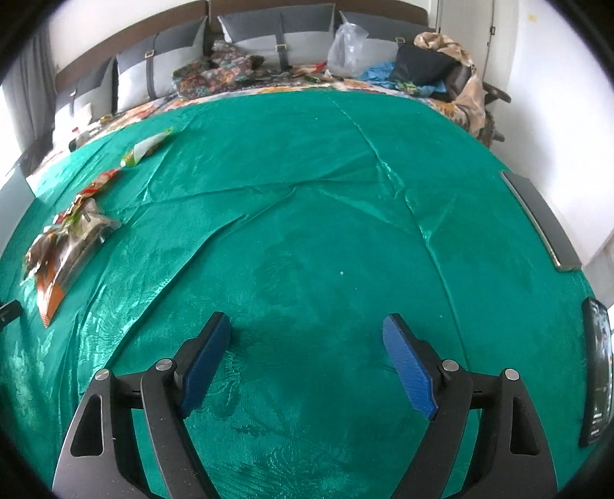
Prompt: Guess how far the spot at <133, 111> is from the lens. Use inches. A rough figure will do. Return JSON.
Response: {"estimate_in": 30}

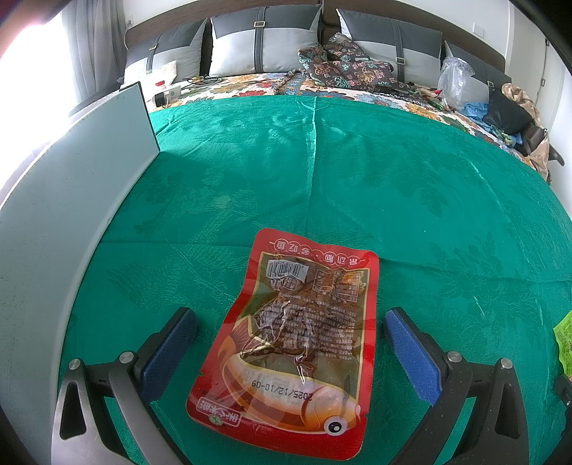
Prompt: Guess how far the spot at <187, 87> is from the lens. Use inches. A rough figure will do. Return JSON.
Response: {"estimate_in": 28}

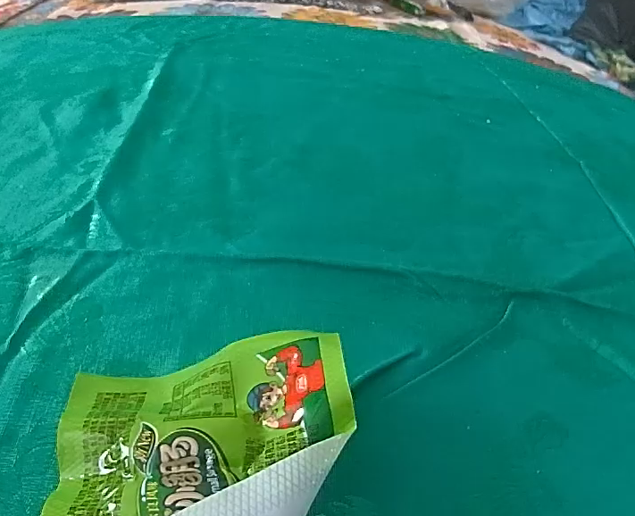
Prompt: Guess how far the spot at <392, 191> is from the lens. Use inches. A rough figure will do. Return JSON.
Response: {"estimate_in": 9}

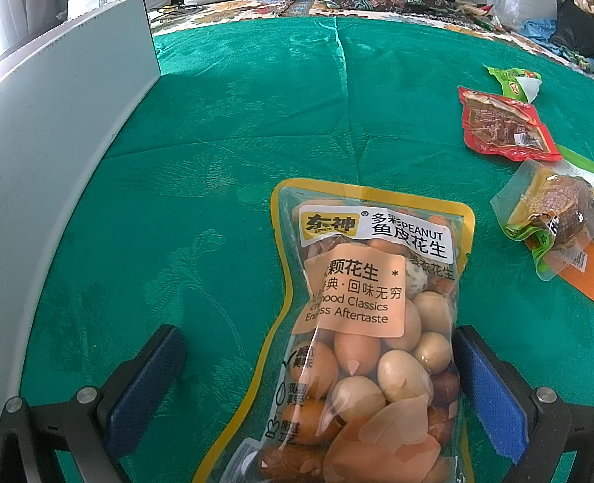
Prompt: Guess how far the spot at <76, 275> is from the lens. Use inches. A rough figure will do. Return JSON.
Response: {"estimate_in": 5}

